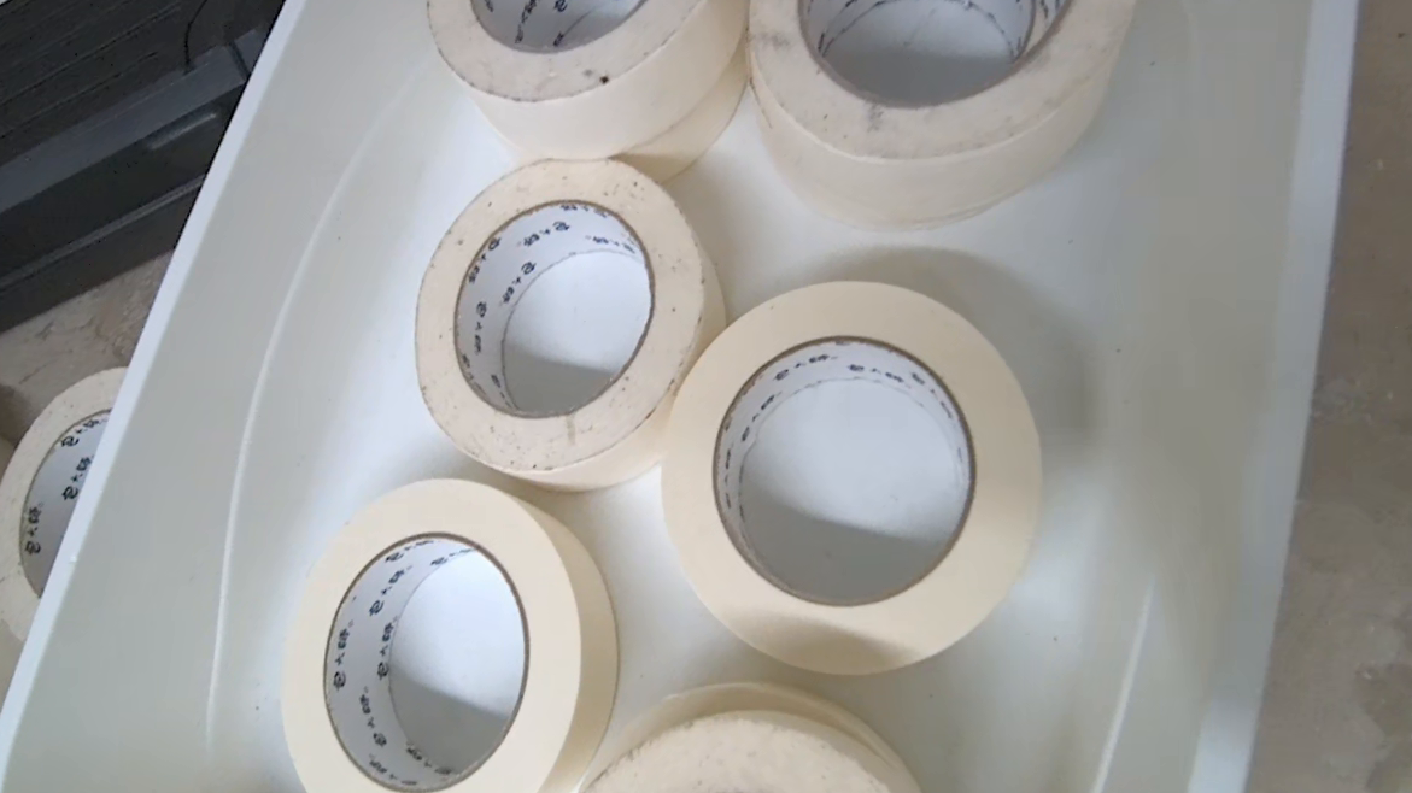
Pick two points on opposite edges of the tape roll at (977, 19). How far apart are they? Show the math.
True size ~ 10.8 cm
Opposite edges: (751, 35), (1133, 9)
Size in the image = sqrt((1133 - 751)**2 + (35 - 9)**2) = 383 px
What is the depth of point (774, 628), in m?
0.247
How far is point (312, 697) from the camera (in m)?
0.287
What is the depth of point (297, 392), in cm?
32.9
